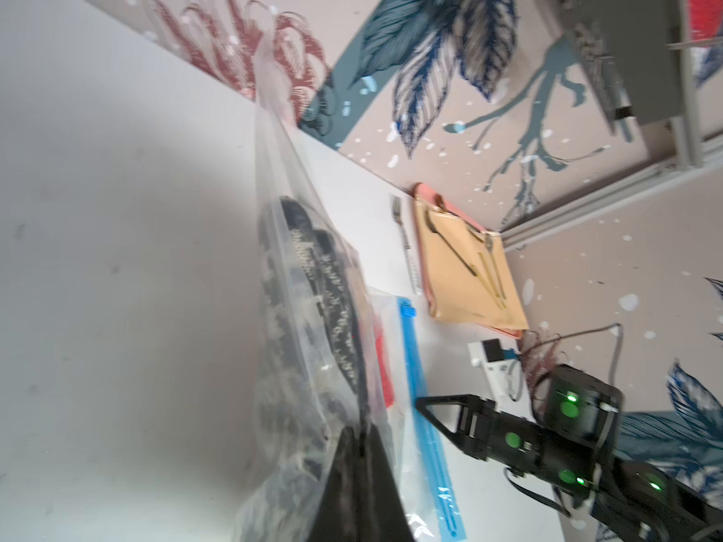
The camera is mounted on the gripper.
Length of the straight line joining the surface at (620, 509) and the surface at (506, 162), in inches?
Roughly 22.6 inches in a straight line.
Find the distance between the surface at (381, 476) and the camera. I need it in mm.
Somewhere near 73 millimeters.
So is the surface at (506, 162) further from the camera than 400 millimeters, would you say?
yes
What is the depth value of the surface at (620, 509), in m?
0.299 meters from the camera.
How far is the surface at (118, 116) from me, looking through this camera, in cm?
It's about 29.6 centimeters away.
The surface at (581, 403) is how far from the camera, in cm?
Its depth is about 33.5 centimeters.
